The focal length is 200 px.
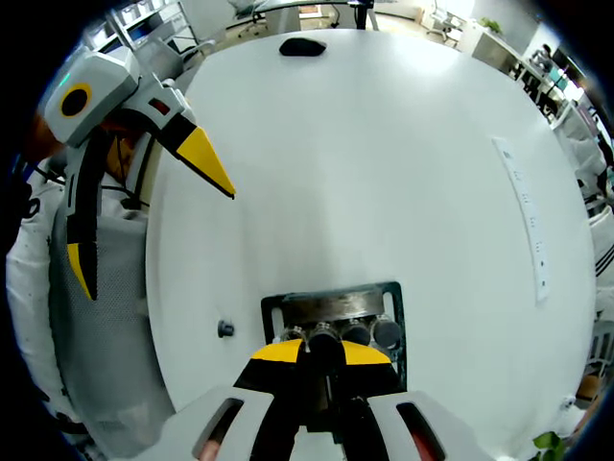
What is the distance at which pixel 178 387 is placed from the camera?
0.574ft

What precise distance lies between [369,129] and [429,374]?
0.305 metres

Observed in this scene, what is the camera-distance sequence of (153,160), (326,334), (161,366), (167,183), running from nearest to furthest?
(326,334) → (161,366) → (167,183) → (153,160)

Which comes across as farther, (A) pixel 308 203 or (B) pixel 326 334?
(A) pixel 308 203

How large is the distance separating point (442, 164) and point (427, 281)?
0.504 ft

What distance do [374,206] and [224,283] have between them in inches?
7.03

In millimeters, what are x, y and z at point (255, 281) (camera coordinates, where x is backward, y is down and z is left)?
(-198, 36, 62)

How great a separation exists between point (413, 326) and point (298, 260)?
13.6 centimetres

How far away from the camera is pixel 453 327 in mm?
178

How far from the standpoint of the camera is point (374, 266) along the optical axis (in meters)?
0.195

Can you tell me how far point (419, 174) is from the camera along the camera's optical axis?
0.212m

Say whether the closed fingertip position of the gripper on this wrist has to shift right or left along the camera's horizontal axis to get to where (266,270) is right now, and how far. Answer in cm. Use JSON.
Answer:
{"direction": "left", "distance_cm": 5.4}

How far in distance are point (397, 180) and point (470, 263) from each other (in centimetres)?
13.2

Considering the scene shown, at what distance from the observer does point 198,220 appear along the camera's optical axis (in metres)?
0.213

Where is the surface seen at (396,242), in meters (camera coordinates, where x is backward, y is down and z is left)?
(-0.199, -0.004, -0.082)

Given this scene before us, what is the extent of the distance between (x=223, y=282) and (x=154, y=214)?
156 millimetres

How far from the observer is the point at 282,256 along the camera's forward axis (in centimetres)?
20.1

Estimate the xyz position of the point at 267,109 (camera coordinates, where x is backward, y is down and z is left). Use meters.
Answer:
(-0.242, -0.199, 0.072)

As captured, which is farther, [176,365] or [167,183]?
[167,183]

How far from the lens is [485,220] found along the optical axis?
198 mm

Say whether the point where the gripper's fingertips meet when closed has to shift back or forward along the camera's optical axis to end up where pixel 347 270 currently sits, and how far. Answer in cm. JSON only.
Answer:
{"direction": "forward", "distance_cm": 7.0}

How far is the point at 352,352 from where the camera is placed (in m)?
0.089

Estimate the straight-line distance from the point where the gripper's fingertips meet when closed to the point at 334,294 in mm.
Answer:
37

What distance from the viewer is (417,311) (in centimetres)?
18.5

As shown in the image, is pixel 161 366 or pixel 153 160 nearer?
pixel 161 366

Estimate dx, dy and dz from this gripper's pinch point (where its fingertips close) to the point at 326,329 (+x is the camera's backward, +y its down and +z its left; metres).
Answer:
(-0.004, -0.005, -0.003)

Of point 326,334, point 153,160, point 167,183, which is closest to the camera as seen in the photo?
point 326,334
